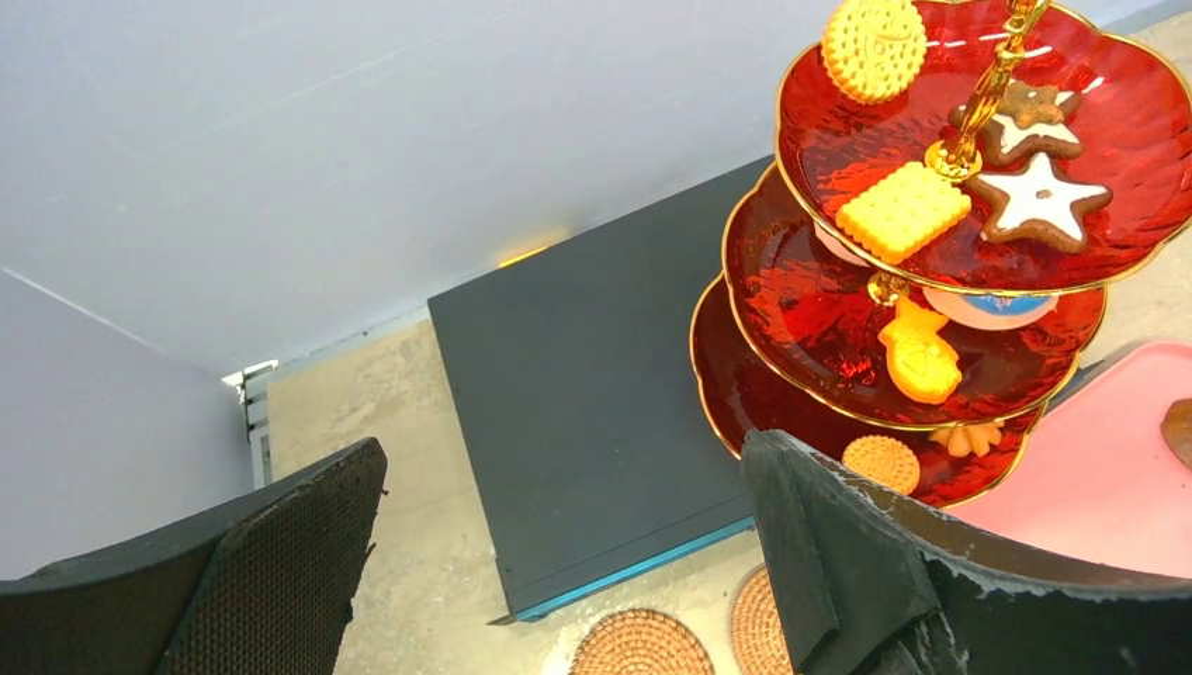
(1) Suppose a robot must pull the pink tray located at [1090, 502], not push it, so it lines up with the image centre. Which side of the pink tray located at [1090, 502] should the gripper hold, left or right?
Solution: Left.
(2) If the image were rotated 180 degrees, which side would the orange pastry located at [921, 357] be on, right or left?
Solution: Left.
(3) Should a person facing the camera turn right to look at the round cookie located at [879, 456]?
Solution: No.
